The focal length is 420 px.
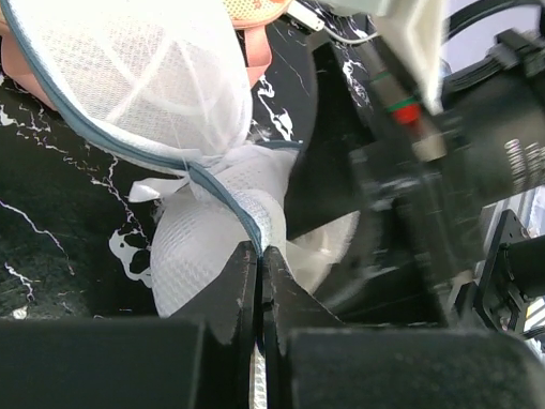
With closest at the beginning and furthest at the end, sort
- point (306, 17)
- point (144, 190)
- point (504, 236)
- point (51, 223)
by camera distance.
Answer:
point (51, 223) < point (144, 190) < point (306, 17) < point (504, 236)

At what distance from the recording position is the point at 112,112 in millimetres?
184

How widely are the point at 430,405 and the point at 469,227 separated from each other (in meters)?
0.136

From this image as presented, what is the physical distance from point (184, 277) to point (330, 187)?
0.096 m

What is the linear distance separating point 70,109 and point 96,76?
0.018 metres

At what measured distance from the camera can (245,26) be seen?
0.311m

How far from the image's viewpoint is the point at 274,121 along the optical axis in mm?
333

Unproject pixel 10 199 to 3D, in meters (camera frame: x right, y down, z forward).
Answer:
(-0.124, -0.002, 0.194)

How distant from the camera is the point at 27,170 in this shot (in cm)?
20.4

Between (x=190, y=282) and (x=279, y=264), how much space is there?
0.170 ft

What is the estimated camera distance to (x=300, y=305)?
0.297ft

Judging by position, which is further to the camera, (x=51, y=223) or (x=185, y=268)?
(x=51, y=223)

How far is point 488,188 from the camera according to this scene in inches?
6.22

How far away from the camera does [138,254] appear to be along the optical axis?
0.223m

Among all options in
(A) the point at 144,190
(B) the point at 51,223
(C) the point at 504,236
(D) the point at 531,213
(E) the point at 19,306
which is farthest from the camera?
(D) the point at 531,213

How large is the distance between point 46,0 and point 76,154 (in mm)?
78

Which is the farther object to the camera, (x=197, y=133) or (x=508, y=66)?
(x=197, y=133)

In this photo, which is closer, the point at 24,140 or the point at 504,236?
the point at 24,140

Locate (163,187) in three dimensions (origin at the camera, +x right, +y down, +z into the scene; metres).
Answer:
(-0.064, -0.010, 0.243)

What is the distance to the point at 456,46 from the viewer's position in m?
0.636

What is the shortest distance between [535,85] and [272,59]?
0.246m

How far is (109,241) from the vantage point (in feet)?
0.709

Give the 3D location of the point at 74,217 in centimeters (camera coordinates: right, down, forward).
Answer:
(-10.0, 0.7, 20.9)
